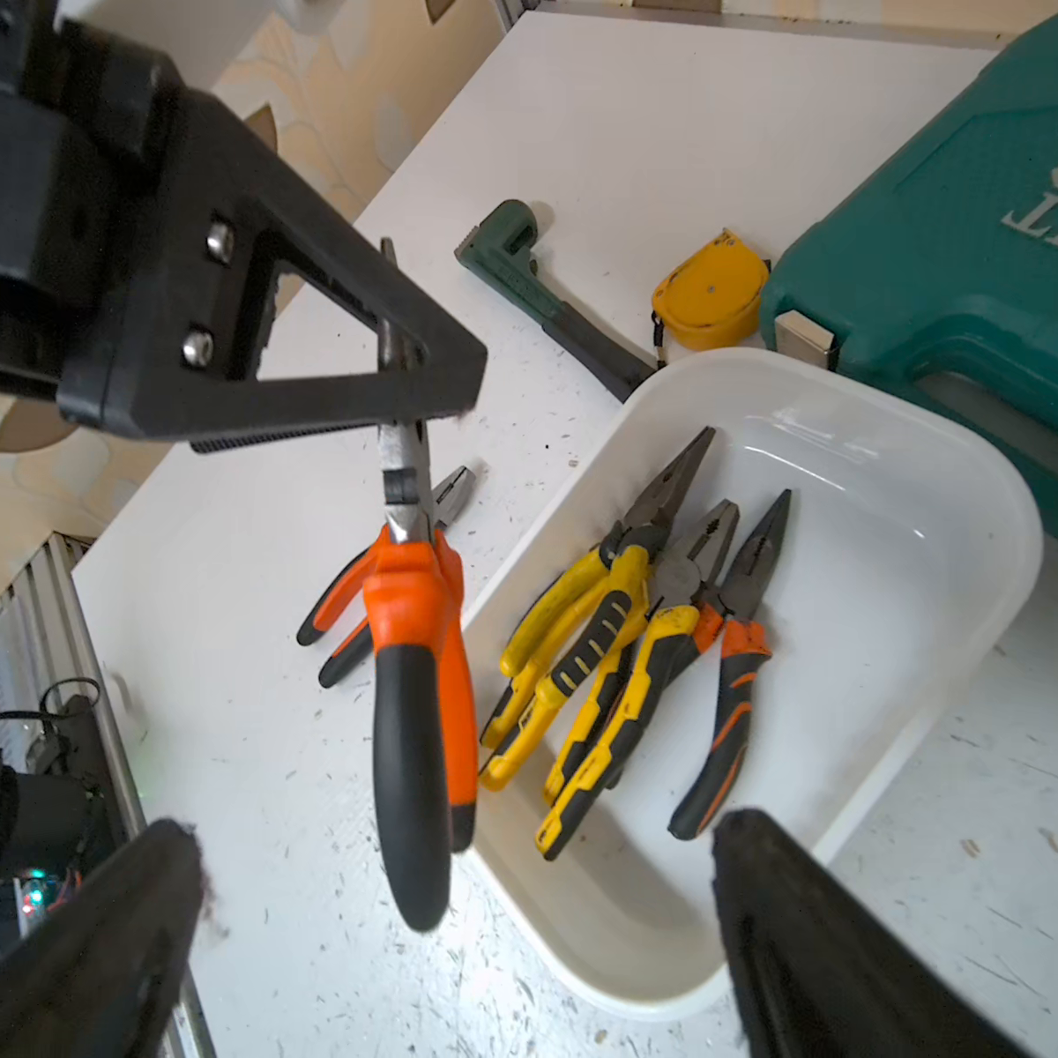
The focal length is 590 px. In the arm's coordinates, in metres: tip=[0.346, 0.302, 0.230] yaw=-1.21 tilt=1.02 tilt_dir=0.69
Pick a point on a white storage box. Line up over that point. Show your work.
White storage box: pixel (868, 512)
Where the gripper would land: (667, 853)
Gap right in the image ≈ 0.111 m
Gap up in the image ≈ 0.133 m
Image right, in the arm's axes = (cos(yaw), sin(yaw)) = (cos(-1.21), sin(-1.21)) = (0.353, -0.936)
Image up, in the arm's axes = (-sin(yaw), cos(yaw)) = (0.936, 0.353)
Move = gap right × image right + gap up × image up = 0.111 × (0.353, -0.936) + 0.133 × (0.936, 0.353) = (0.164, -0.057) m
New position = tip + move = (0.346, 0.302) + (0.164, -0.057) = (0.510, 0.245) m
Length of the move = √(0.164² + (-0.057)²) = 0.174 m
Lined up before the move (within 0.02 m)? 0.174 ≥ 0.02, so no
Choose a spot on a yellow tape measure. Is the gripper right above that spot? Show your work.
Yellow tape measure: pixel (708, 289)
Where the gripper would land: (667, 853)
Gap right in the image ≈ 0.067 m
Gap up in the image ≈ 0.270 m
Image right, in the arm's axes = (cos(yaw), sin(yaw)) = (cos(-1.21), sin(-1.21)) = (0.353, -0.936)
Image up, in the arm's axes = (-sin(yaw), cos(yaw)) = (0.936, 0.353)
Move = gap right × image right + gap up × image up = 0.067 × (0.353, -0.936) + 0.270 × (0.936, 0.353) = (0.276, 0.033) m
New position = tip + move = (0.346, 0.302) + (0.276, 0.033) = (0.622, 0.335) m
Length of the move = √(0.276² + 0.033²) = 0.278 m
Lined up (within 0.02 m)? 0.278 ≥ 0.02, so no
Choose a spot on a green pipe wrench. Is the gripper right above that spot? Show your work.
Green pipe wrench: pixel (540, 300)
Where the gripper would land: (667, 853)
Gap right in the image ≈ -0.033 m
Gap up in the image ≈ 0.315 m
Image right, in the arm's axes = (cos(yaw), sin(yaw)) = (cos(-1.21), sin(-1.21)) = (0.353, -0.936)
Image up, in the arm's axes = (-sin(yaw), cos(yaw)) = (0.936, 0.353)
Move = gap right × image right + gap up × image up = -0.033 × (0.353, -0.936) + 0.315 × (0.936, 0.353) = (0.283, 0.142) m
New position = tip + move = (0.346, 0.302) + (0.283, 0.142) = (0.629, 0.444) m
Length of the move = √(0.283² + 0.142²) = 0.317 m
Lined up (within 0.02 m)? 0.317 ≥ 0.02, so no
